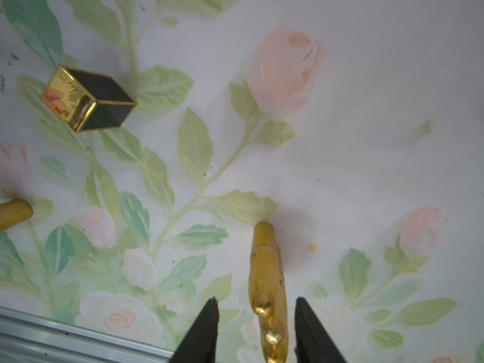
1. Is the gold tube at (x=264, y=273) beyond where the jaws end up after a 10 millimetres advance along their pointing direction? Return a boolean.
True
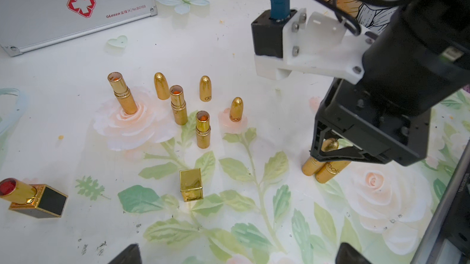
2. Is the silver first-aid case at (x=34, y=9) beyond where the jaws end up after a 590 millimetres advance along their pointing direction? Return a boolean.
False
